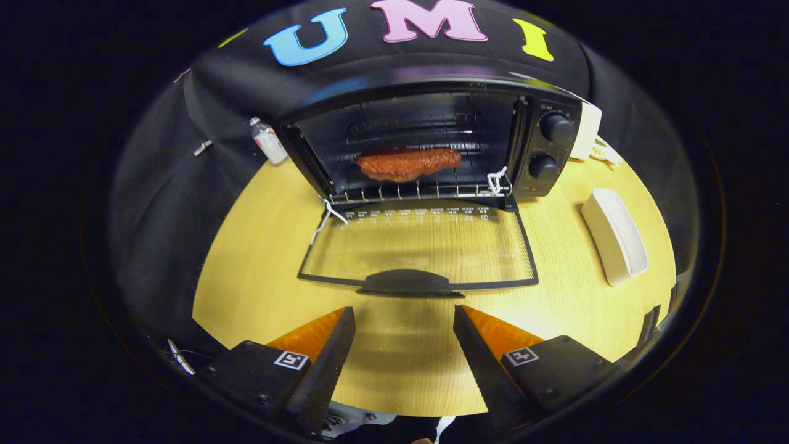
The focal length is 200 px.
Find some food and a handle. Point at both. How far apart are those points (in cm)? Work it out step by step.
Food: at (408, 164), depth ≈ 22.5 cm
Handle: at (410, 282), depth ≈ 22.1 cm
Gap in the image plane ≈ 15.6 cm
Depth gap = 22.5 − 22.1 = 0.4 cm
Straight-line distance = √(gap in the image plane² + depth gap²) = √(15.6² + 0.4²) = 15.6 cm
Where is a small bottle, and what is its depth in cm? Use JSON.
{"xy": [269, 140], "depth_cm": 37.9}
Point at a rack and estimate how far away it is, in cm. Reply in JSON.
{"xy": [419, 191], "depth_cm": 25.5}
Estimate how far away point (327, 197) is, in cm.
28.3
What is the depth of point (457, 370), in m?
0.16
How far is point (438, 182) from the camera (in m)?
0.26
